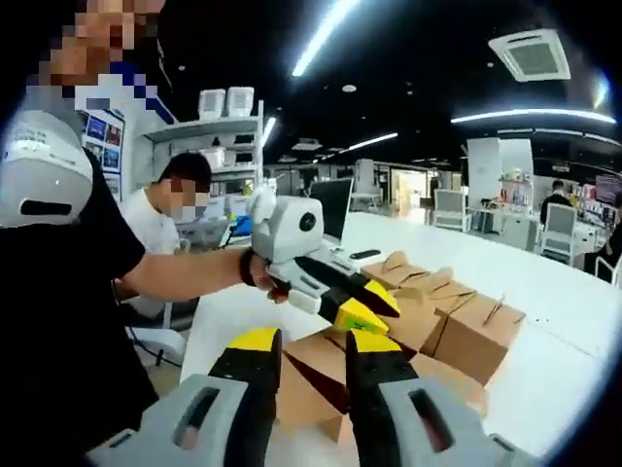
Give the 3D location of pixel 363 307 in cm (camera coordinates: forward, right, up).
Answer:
(17.5, 4.5, -6.6)

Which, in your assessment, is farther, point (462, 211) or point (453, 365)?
point (462, 211)

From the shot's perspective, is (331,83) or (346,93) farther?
(346,93)

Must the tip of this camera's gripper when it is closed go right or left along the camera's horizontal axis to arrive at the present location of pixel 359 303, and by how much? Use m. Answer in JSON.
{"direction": "right", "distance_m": 0.030}

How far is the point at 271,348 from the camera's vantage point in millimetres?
86

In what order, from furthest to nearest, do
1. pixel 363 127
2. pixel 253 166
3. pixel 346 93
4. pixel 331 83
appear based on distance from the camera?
pixel 363 127
pixel 346 93
pixel 331 83
pixel 253 166

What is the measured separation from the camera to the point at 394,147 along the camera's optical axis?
15.740ft

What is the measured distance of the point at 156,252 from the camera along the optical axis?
2.143ft

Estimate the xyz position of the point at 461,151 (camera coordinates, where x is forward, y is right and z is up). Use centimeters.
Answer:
(393.0, 375.3, 213.8)

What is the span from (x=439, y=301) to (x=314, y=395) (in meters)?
0.200

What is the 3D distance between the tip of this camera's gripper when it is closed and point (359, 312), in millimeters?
53

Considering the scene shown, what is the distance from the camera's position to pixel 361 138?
15.782 feet

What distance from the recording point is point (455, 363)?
17.8 cm

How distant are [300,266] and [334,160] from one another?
18.930ft

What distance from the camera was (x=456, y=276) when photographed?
45.3 cm

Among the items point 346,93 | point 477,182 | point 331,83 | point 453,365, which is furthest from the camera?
point 477,182

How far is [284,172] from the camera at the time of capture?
19.459ft

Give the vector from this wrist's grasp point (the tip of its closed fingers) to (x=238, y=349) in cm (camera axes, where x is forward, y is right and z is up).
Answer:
(-4.6, -4.7, 0.1)

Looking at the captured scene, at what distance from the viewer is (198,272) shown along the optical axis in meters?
0.291

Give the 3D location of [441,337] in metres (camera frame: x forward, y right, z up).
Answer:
(0.202, 0.164, -0.131)

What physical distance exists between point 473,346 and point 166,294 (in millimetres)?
473

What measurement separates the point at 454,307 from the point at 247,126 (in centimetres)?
249.6

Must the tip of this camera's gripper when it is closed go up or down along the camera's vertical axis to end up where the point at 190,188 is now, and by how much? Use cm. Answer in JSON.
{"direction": "up", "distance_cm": 22.9}

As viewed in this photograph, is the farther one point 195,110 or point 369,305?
point 195,110

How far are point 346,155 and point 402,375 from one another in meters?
5.848

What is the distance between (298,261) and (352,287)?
67 millimetres

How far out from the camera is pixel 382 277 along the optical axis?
317 millimetres
